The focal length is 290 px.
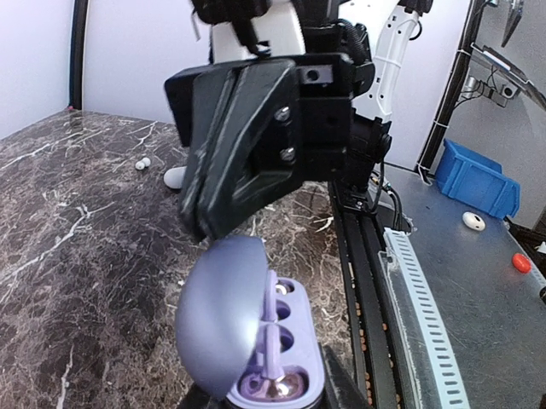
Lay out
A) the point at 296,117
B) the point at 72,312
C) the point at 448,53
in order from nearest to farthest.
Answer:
the point at 296,117
the point at 72,312
the point at 448,53

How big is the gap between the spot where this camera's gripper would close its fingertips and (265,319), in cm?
2.1

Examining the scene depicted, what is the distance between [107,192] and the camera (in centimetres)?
38.0

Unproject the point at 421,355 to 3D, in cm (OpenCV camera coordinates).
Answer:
(15.8, 15.2, 24.1)

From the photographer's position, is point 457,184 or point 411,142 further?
point 411,142

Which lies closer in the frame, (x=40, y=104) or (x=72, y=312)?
(x=72, y=312)

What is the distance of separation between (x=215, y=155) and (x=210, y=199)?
0.02m

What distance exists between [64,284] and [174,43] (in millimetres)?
631

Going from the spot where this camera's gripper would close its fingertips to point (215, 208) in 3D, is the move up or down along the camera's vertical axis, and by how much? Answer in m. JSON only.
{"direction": "up", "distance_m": 0.053}

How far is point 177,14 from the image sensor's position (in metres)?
0.59

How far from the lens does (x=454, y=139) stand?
754 mm

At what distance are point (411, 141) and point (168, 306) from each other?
70.9 centimetres

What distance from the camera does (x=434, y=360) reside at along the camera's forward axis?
0.24 m

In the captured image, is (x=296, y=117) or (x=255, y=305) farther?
(x=296, y=117)

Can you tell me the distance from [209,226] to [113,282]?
0.22 meters

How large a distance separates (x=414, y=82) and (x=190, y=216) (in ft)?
2.40

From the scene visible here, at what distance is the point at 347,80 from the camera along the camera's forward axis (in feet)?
0.44

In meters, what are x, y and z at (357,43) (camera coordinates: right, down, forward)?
(0.082, -0.145, 0.224)

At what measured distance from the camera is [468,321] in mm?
290

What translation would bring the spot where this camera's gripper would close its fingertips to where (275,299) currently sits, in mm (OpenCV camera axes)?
(1, -23, 0)

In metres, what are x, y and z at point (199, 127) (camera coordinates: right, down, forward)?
(-0.026, -0.030, 0.108)

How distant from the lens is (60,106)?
66.1 centimetres

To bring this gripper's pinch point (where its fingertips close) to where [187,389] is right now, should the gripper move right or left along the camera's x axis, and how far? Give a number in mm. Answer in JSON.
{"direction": "left", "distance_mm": 62}

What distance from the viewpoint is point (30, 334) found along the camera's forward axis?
178 millimetres

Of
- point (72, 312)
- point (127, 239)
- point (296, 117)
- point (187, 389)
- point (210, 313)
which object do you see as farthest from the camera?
point (127, 239)

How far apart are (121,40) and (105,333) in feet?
2.44

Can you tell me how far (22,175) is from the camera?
1.185ft
